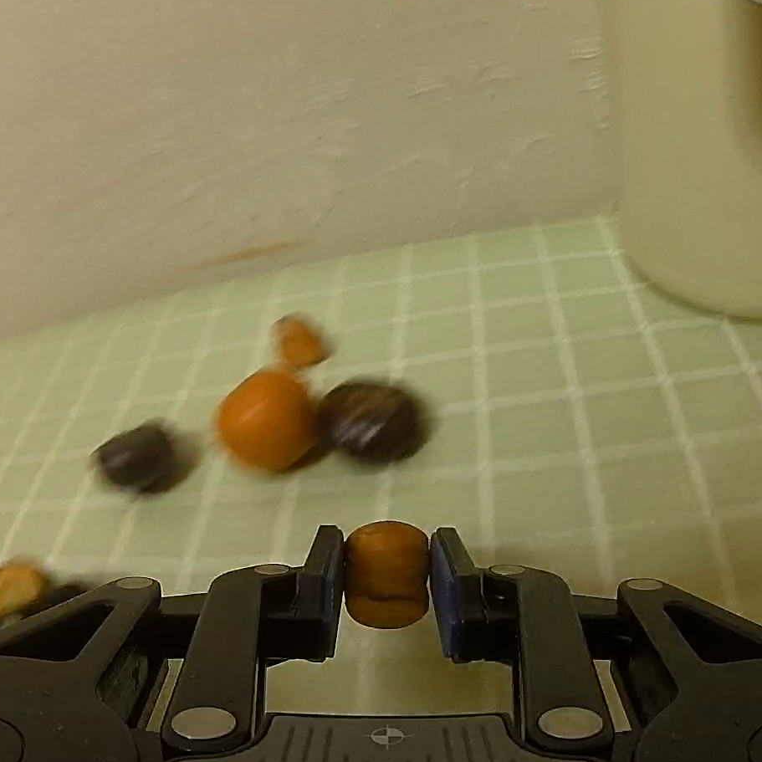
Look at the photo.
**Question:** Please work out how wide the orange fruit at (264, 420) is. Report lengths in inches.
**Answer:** 1.5 in

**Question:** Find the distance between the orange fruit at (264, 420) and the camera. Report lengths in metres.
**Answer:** 0.227 m

